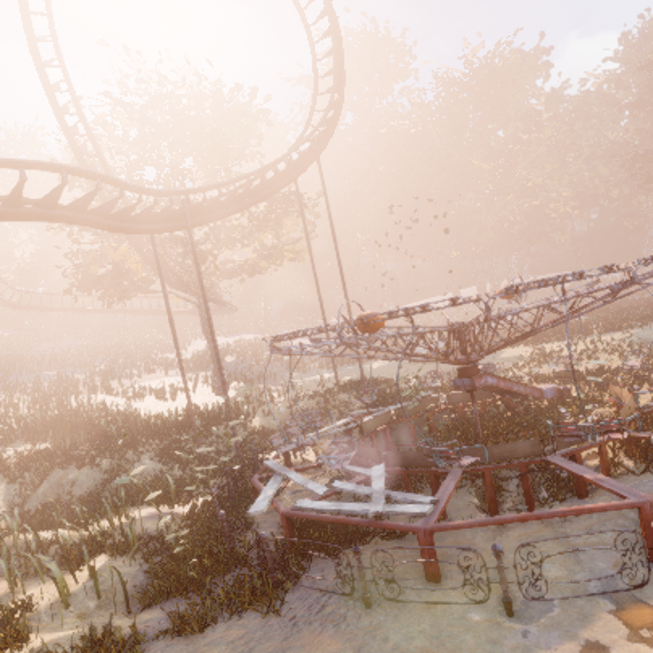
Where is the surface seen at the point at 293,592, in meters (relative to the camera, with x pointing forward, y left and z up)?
(8.33, 0.55, -4.44)

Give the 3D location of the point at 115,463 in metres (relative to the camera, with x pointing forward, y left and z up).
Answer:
(19.53, 8.13, -5.30)

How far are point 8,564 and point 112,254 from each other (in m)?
20.0

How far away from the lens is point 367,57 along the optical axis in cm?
7322

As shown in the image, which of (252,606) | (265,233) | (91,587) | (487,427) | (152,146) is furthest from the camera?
(265,233)

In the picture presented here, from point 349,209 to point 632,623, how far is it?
64897mm

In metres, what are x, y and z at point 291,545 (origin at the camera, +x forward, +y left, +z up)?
(9.74, 0.68, -4.26)

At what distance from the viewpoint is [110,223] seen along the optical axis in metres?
16.2

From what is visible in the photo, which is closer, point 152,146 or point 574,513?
point 574,513

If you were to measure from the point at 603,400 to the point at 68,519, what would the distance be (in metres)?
17.2

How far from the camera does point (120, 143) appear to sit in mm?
30660

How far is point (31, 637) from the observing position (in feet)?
28.1

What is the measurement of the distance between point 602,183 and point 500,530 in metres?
85.9

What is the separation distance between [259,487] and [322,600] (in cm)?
428

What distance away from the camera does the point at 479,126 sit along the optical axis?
73.0 meters

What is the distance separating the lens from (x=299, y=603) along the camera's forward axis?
7924 mm

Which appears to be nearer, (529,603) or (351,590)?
(529,603)

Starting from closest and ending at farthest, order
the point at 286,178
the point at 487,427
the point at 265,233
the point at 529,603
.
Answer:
the point at 529,603, the point at 487,427, the point at 286,178, the point at 265,233

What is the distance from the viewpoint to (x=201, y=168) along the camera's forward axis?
108 feet

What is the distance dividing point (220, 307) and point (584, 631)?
40.3 metres

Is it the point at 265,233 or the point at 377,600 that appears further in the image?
the point at 265,233

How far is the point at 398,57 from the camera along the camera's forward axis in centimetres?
7241

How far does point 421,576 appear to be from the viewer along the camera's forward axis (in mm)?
8200
